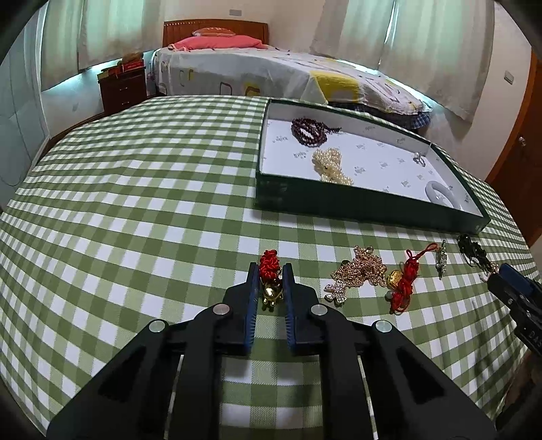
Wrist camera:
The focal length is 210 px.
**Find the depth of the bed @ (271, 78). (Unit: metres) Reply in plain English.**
From the viewpoint of this photo, the bed @ (271, 78) is 0.521 metres away.

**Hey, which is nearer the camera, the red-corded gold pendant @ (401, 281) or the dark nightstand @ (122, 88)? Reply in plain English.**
Checking the red-corded gold pendant @ (401, 281) against the dark nightstand @ (122, 88), the one with less depth is the red-corded gold pendant.

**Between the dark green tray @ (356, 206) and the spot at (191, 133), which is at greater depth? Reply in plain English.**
Of the dark green tray @ (356, 206) and the spot at (191, 133), the camera is farther from the spot at (191, 133).

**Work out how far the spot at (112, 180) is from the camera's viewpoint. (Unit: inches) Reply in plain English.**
The z-distance from the camera to the spot at (112, 180) is 7.0 inches.

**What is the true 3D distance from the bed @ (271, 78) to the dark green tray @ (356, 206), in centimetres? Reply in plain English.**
Measured in 3D, the distance from the bed @ (271, 78) to the dark green tray @ (356, 206) is 54.4 centimetres.

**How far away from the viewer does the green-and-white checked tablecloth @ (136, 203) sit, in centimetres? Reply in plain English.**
The distance from the camera to the green-and-white checked tablecloth @ (136, 203) is 16.1 centimetres.

